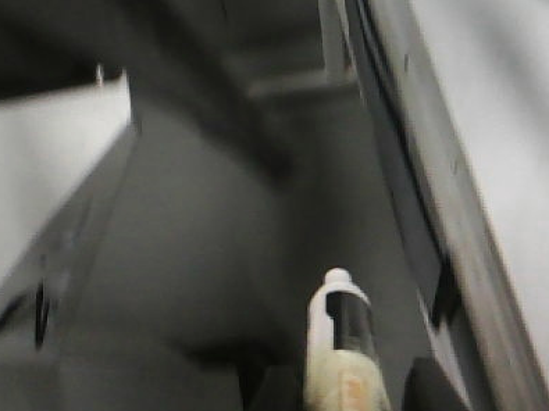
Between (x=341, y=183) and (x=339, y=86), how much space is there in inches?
7.53

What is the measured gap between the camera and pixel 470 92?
278 millimetres

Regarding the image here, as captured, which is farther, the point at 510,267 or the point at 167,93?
the point at 510,267

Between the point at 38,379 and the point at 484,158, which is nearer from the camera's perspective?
the point at 484,158

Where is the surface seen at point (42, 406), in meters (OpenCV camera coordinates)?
(-0.172, 0.150, 0.527)

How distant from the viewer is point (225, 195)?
1.33 metres

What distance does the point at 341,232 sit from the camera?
1.27 meters

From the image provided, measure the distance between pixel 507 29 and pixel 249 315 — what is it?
3.303 feet

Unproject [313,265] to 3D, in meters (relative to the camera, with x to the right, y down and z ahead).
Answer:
(0.072, 0.112, 1.249)

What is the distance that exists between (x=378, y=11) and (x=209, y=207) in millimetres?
1028

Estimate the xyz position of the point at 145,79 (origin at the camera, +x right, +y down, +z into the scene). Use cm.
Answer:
(-3.4, -3.3, 18.8)

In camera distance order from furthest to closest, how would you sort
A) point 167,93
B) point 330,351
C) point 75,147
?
point 75,147
point 167,93
point 330,351

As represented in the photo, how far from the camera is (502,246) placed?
25.2 cm

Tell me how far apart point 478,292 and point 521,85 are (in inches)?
3.21

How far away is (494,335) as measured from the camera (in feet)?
0.80

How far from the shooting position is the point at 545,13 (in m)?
0.25

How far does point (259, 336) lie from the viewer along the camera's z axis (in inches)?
47.48

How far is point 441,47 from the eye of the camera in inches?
11.62

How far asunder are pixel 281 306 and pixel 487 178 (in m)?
0.98

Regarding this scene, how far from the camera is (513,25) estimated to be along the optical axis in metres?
0.27

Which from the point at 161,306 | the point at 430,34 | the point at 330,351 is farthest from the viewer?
the point at 161,306

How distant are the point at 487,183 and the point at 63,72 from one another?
28.1cm

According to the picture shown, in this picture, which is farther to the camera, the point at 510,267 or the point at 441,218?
the point at 441,218
